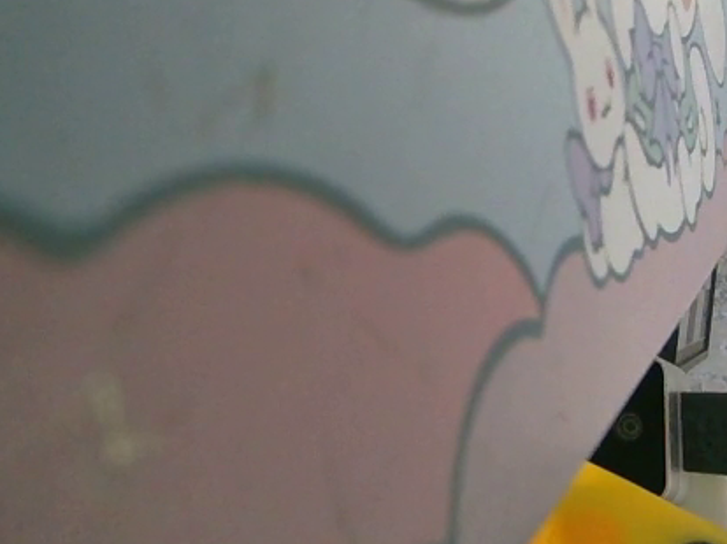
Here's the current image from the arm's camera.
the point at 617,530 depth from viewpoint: 6.5 cm.
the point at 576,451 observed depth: 7.1 cm.
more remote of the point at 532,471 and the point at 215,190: The point at 532,471.
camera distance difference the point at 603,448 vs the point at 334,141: 15.7 cm.
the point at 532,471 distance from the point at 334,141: 3.7 cm.
